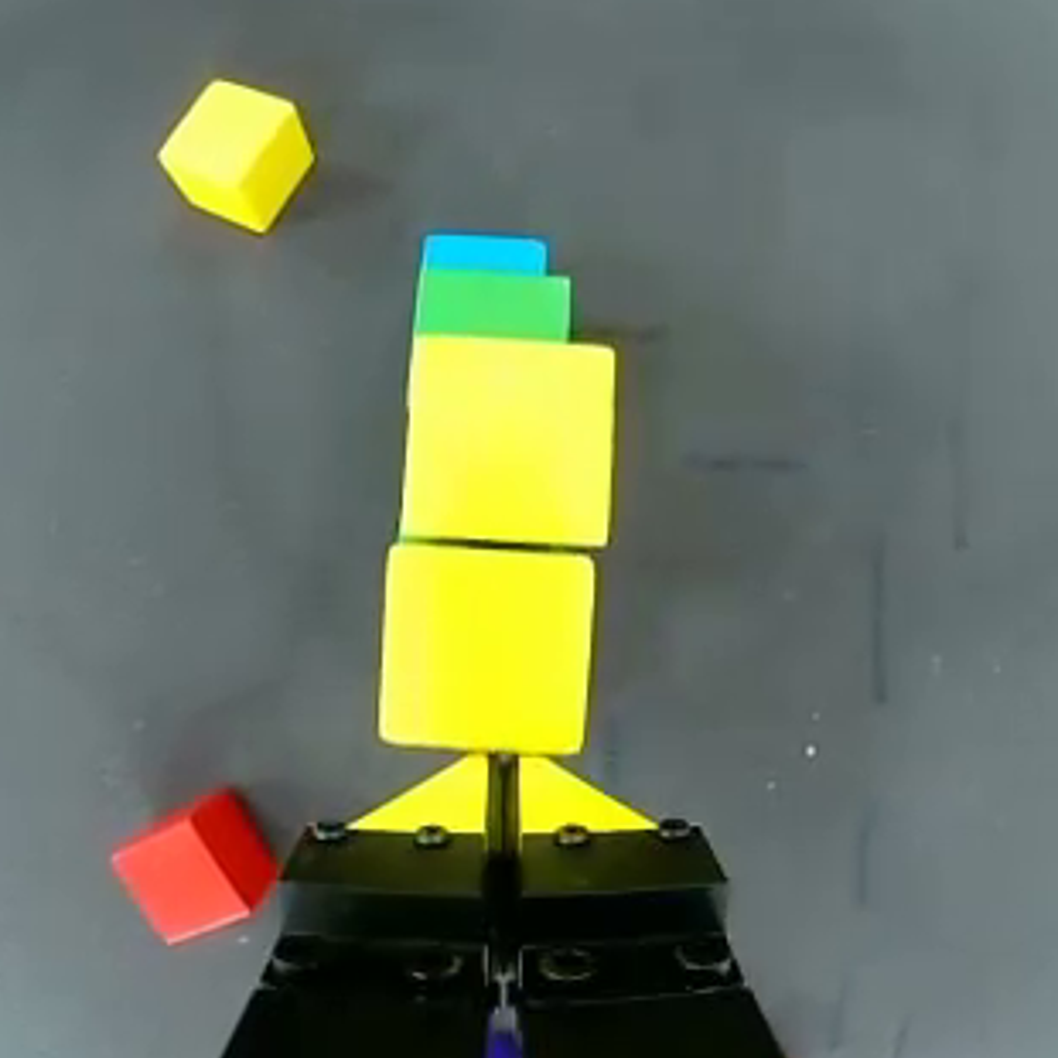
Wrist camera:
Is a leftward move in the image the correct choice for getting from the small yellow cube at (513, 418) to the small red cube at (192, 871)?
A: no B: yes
B
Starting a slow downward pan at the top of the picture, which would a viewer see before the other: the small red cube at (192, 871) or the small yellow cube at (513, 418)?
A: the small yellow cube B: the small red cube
A
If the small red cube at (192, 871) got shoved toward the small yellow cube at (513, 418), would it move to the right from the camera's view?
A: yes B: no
A
